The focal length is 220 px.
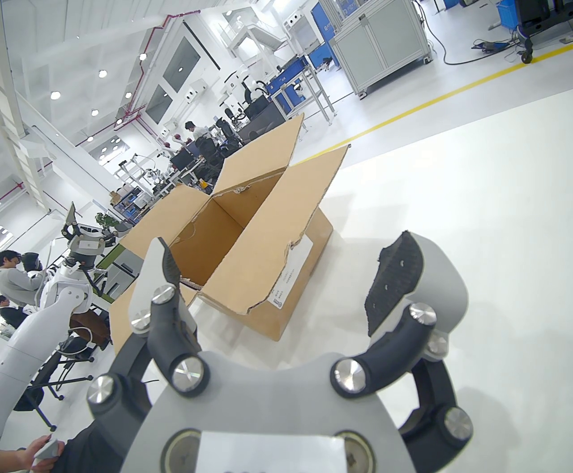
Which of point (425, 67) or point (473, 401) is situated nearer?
point (473, 401)

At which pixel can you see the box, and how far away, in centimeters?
[268,215], 28.2 centimeters

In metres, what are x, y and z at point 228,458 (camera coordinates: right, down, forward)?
(-0.010, 0.051, 0.045)

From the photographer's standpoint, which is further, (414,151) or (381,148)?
(381,148)

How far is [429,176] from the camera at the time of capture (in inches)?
14.05

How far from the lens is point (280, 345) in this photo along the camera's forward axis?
13.30 inches

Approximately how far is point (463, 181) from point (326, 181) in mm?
247

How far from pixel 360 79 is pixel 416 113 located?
1.471m

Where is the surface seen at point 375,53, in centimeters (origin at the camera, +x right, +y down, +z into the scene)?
(129.7, -223.4, 252.0)

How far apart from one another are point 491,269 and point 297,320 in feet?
0.865

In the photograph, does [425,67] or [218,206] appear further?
[425,67]

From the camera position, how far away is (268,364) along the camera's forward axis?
1.080 feet

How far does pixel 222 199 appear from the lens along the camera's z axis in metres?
0.561

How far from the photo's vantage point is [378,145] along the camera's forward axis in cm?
181.1

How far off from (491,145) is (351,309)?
1.146 ft

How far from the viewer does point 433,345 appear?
0.065 meters

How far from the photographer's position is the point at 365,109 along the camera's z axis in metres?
2.613

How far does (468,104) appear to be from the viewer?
1.383 metres
